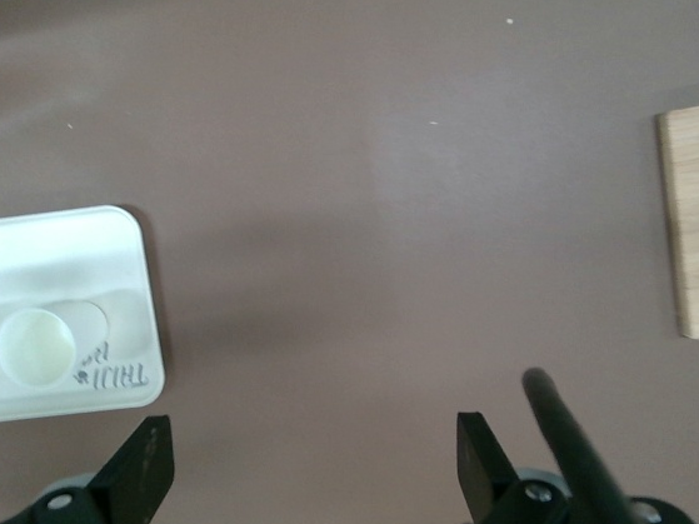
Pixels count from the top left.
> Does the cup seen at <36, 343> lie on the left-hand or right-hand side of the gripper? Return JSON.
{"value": "left"}
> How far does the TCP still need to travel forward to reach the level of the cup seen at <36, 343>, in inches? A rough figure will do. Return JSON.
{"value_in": 11}
